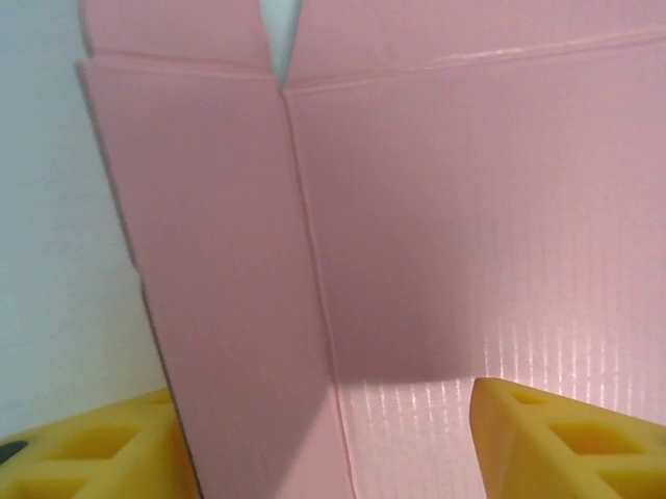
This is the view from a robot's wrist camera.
Question: Estimate how far from the lens the spot at <544, 330> is. A rough figure will do.
Answer: ~4 in

Question: what depth is the spot at <108, 453> at
A rough figure will do.
Answer: ~3 in

Question: Estimate depth: the spot at <110, 257>. A rough figure will do.
Answer: ~3 in

Question: Estimate how far from the lens the spot at <381, 391> is. A rough figure will do.
Answer: ~4 in

Question: the depth at the spot at <574, 265>? A rough figure will do.
Answer: ~4 in

Question: Distance from the spot at <221, 457> to the spot at <544, 330>? A rough figure will do.
Answer: ~3 in

